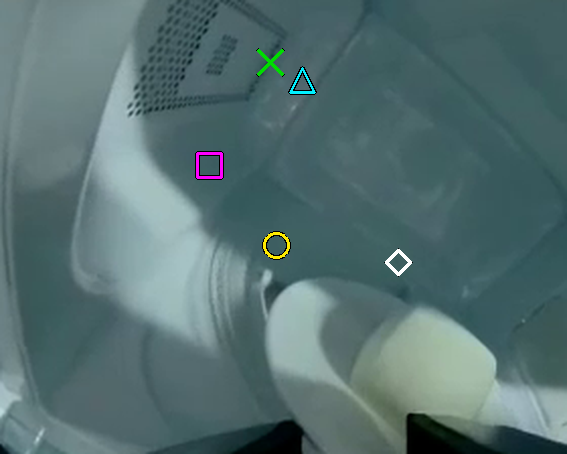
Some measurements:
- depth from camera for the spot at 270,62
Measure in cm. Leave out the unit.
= 21.1
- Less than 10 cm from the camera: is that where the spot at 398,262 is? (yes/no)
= no
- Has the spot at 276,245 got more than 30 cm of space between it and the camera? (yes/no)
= no
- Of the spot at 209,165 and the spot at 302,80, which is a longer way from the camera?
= spot at 302,80
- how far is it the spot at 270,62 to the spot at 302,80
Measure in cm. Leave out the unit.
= 4.4
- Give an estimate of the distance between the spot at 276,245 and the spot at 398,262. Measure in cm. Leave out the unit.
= 15.0
